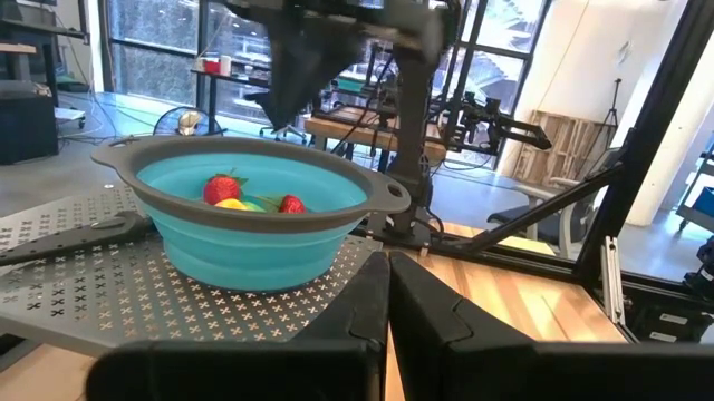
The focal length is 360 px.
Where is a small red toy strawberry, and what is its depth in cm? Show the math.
Pixel: (221, 188)
Edges: (203, 192), (239, 183)
Span in pixels = √((239 - 203)² + (192 - 183)²) = 37 px
Physical span ≈ 3.2 cm
Distance from the camera = focal length × physical span / span in pixels = 360 × 3.2 / 37 = 31.1 cm
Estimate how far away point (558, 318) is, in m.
0.562
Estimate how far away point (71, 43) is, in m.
3.708
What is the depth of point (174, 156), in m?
0.324
